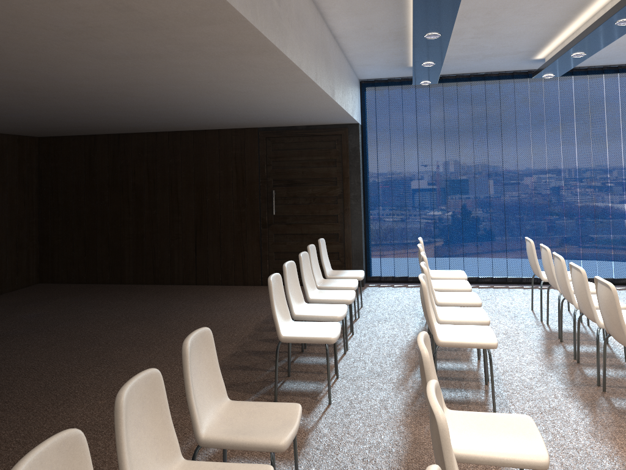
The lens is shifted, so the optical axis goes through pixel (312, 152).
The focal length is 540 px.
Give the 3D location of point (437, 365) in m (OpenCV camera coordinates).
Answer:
(1.09, 1.87, 4.69)

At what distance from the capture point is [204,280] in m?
8.45

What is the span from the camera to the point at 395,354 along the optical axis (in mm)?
5003

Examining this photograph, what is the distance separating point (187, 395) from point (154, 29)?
1808 mm

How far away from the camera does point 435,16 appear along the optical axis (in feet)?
13.9

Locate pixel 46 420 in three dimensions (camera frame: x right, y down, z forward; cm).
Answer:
(-190, 191, 382)

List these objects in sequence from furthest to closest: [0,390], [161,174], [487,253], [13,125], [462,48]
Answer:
[161,174] → [487,253] → [13,125] → [462,48] → [0,390]

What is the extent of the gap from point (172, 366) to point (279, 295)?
1.31 meters

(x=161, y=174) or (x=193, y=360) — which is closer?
(x=193, y=360)

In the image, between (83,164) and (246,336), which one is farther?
(83,164)

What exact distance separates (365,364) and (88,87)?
3360 mm

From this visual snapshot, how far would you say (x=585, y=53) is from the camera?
18.9 feet

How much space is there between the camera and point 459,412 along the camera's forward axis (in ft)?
8.90

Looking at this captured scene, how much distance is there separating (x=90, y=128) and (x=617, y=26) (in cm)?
680

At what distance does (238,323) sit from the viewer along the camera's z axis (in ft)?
20.4

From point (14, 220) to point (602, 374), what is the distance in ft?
27.0

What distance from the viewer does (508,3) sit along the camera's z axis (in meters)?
4.73

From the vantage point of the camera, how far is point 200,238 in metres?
8.49

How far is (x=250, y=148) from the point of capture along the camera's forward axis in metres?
8.40

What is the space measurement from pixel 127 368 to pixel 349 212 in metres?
4.09

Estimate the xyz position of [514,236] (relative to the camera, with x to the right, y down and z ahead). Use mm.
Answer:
(2959, 1238, 7871)

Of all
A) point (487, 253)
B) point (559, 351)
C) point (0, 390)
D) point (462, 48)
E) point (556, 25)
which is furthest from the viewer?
point (487, 253)

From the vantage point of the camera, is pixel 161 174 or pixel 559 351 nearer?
pixel 559 351
